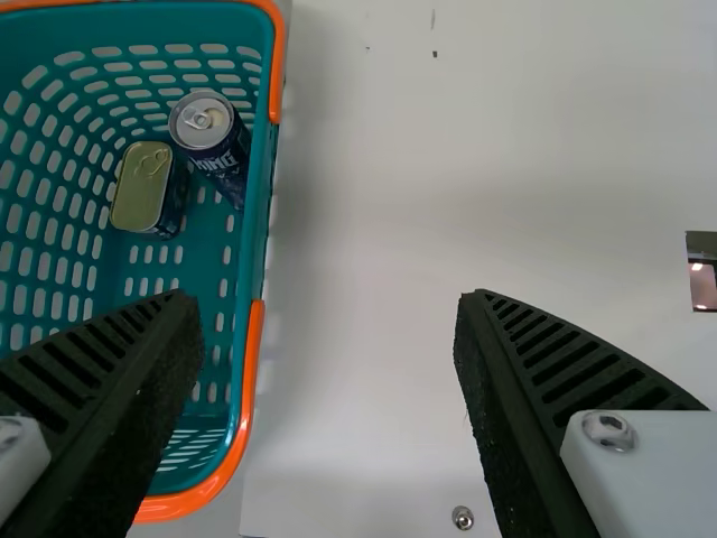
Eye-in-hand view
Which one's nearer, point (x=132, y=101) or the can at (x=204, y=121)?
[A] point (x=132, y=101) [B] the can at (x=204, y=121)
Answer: B
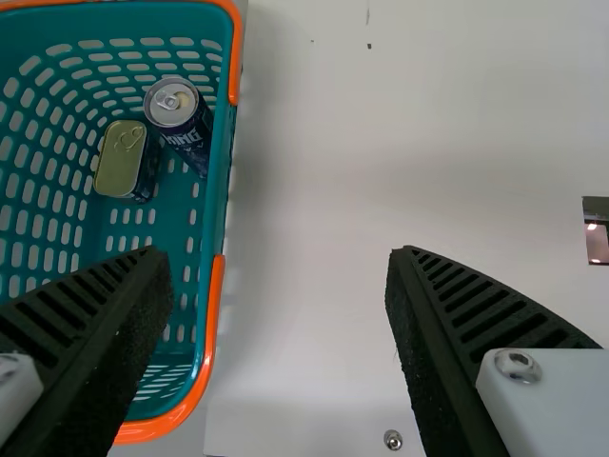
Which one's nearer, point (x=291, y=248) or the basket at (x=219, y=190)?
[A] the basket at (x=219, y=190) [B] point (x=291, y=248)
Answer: A
